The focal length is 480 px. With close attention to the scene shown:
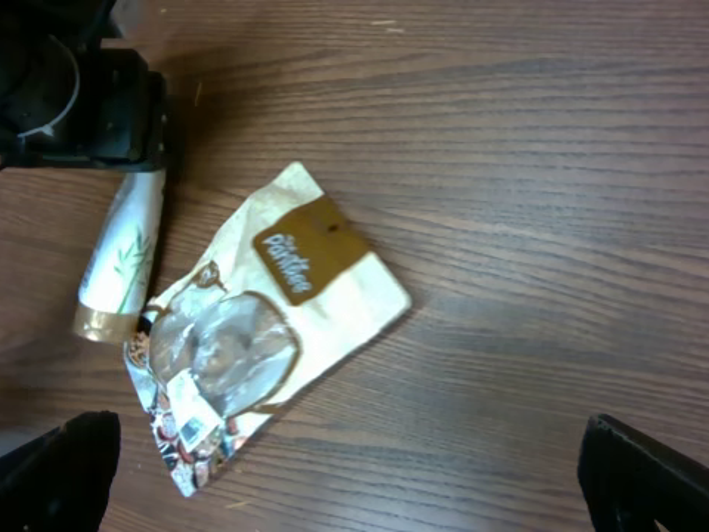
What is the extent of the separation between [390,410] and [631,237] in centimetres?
20.0

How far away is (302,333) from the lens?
34.5 centimetres

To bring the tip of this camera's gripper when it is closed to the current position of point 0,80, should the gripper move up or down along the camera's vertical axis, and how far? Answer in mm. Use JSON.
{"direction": "up", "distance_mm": 121}

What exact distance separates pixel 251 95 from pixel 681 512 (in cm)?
39.5

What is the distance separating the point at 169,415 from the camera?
0.378 m

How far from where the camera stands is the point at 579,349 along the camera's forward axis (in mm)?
317

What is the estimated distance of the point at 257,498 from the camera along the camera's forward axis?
14.69 inches

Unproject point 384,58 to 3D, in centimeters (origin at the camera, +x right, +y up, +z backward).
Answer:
(2.3, 15.9, -36.6)

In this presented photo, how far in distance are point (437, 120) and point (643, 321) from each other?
0.636ft

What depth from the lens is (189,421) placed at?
1.221 ft

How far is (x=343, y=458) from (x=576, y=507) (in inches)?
6.28

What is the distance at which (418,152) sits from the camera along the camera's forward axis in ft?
1.164

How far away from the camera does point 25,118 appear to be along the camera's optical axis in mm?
245

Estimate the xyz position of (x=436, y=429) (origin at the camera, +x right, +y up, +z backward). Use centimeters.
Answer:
(5.8, -11.5, -33.9)

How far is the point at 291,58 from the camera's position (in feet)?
1.272

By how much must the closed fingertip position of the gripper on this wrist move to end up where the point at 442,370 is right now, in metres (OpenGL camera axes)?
(0.064, -0.039, -0.246)

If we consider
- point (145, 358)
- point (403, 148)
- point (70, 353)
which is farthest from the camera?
point (70, 353)

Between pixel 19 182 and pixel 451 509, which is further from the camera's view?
pixel 19 182

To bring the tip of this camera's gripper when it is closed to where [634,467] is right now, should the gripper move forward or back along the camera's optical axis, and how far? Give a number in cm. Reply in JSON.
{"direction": "back", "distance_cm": 1.7}

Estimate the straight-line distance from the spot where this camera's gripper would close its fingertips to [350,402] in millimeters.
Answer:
271

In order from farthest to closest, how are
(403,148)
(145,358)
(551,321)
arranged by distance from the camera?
(145,358)
(403,148)
(551,321)

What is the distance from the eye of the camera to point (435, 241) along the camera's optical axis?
348mm

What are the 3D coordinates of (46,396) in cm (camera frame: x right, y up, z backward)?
(-28.6, -12.2, -43.7)

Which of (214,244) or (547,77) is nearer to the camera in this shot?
(547,77)

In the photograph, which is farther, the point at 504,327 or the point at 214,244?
the point at 214,244

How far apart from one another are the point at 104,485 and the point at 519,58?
35.3cm

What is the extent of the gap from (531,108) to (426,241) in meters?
0.117
